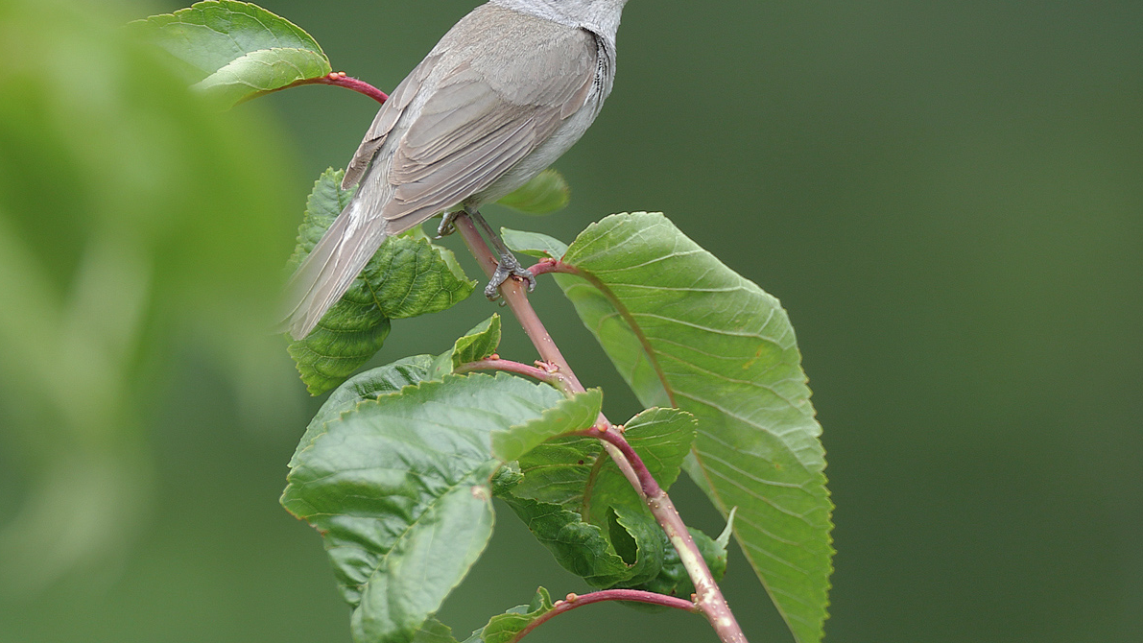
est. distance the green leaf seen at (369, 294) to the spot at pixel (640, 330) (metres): 0.072
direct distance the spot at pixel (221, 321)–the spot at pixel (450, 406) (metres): 0.121
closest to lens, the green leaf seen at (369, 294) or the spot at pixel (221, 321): spot at pixel (221, 321)
